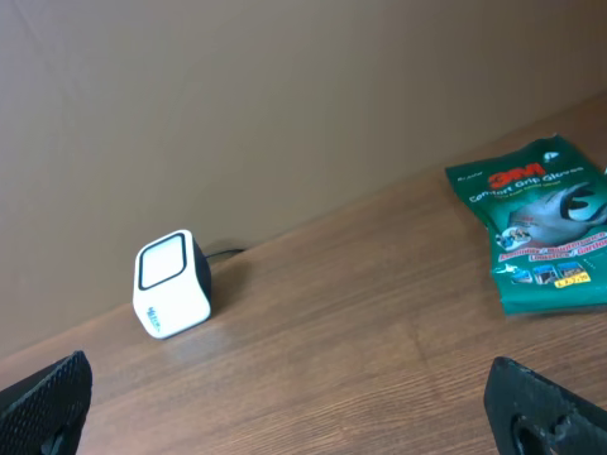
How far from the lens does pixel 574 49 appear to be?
0.58m

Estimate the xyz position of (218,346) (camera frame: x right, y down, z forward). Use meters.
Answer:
(-0.096, 0.134, 0.455)

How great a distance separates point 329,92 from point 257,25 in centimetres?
12.9

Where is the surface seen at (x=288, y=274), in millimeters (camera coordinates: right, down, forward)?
(-19, 61, 528)

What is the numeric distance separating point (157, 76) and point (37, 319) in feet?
1.48

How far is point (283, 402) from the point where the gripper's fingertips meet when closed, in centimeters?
27.7

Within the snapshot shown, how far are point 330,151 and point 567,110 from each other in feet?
1.16

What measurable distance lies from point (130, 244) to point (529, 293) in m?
0.54

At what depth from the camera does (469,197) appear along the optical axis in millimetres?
477

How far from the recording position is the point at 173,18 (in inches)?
20.05

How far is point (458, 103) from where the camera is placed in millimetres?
596

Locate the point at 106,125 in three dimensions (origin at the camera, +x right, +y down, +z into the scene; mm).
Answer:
(-272, -141, 554)

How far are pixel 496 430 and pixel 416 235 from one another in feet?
1.33

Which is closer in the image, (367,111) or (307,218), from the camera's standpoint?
(367,111)

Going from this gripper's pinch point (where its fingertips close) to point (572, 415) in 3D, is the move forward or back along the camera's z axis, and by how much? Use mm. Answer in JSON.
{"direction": "back", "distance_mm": 26}

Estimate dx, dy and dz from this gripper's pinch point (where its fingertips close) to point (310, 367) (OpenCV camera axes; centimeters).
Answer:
(1.0, 9.1, 27.5)

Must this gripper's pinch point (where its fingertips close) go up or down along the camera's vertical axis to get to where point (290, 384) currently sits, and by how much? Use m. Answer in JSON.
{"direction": "down", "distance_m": 0.104}

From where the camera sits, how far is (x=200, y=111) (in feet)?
1.84

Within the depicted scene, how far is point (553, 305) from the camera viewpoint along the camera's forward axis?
30.7cm

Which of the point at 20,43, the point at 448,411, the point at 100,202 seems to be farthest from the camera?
the point at 100,202

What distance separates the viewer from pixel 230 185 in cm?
60.9

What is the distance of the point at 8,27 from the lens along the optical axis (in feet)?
1.61

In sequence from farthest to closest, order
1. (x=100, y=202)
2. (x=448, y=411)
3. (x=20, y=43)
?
(x=100, y=202) → (x=20, y=43) → (x=448, y=411)

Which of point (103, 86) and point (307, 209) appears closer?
point (103, 86)

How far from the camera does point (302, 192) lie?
2.052 ft

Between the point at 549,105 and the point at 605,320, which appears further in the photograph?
the point at 549,105

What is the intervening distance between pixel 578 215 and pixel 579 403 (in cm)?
36.9
